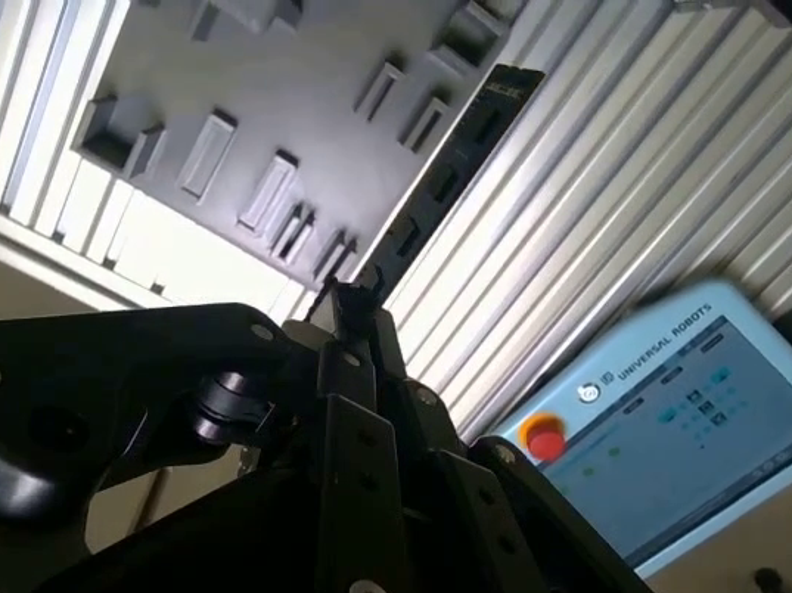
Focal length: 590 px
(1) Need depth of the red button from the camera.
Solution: I'd say 447 millimeters.
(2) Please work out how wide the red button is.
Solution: I'd say 28 millimeters.
